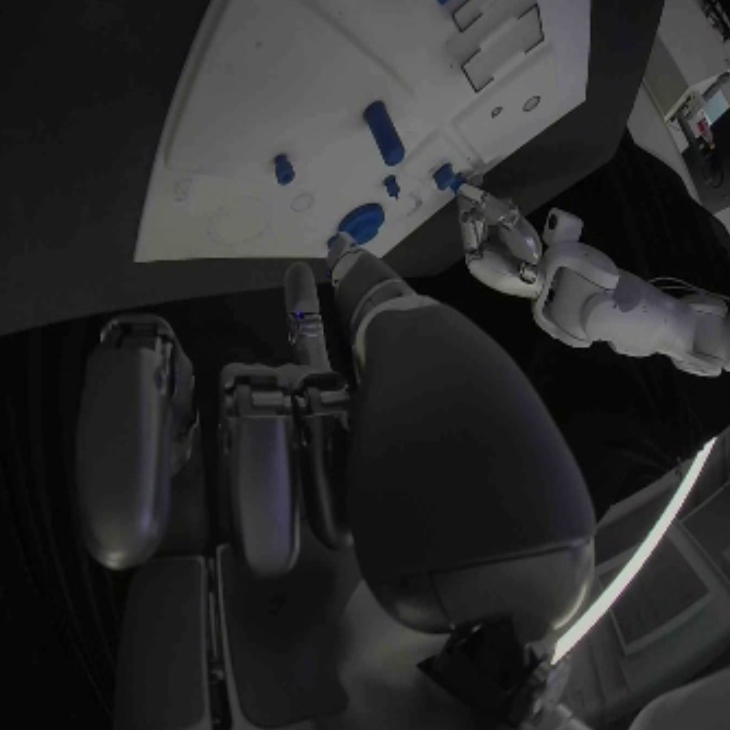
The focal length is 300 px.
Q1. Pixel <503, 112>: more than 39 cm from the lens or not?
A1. Nope

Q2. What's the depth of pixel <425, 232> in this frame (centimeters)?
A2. 48.7

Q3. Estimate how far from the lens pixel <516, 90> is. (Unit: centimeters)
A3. 20.5

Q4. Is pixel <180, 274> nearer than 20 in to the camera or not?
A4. Yep

